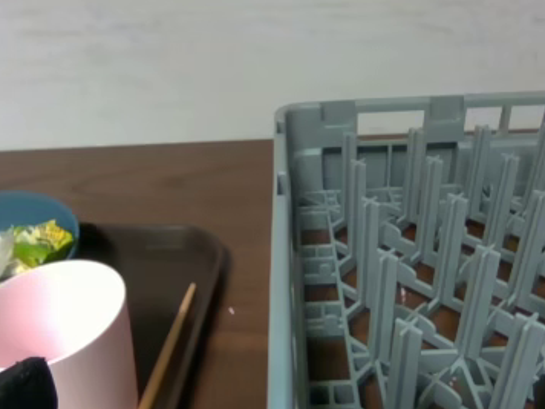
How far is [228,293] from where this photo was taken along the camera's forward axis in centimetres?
37.5

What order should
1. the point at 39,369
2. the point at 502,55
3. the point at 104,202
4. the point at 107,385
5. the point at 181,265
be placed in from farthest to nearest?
the point at 502,55, the point at 104,202, the point at 181,265, the point at 107,385, the point at 39,369

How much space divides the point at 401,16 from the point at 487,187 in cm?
22.2

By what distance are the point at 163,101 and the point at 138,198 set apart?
0.148 m

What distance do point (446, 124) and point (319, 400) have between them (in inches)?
10.71

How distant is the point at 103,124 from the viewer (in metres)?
0.621

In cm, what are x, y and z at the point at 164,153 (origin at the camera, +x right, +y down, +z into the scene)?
(-12.9, -6.0, 60.4)

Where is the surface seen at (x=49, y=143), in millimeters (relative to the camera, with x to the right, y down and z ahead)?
(-280, -77, 635)

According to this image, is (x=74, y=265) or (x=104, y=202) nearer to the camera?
(x=74, y=265)

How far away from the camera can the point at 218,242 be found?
1.395 feet

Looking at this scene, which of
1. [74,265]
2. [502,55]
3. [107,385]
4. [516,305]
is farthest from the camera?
[502,55]

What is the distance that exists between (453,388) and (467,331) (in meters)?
0.033

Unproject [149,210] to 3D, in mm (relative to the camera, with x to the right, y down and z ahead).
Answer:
(-120, 6, 490)

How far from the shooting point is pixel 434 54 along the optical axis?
56.6 cm

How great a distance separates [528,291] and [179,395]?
9.27 inches

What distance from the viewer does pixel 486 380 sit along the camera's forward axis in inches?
10.62

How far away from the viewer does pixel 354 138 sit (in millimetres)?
441

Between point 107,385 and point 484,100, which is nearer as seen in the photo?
point 107,385

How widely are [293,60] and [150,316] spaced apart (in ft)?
1.137

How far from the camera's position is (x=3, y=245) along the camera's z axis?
0.360m

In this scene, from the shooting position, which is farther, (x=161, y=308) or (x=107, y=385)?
(x=161, y=308)

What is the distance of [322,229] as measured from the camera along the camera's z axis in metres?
0.433

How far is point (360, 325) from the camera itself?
0.324 metres
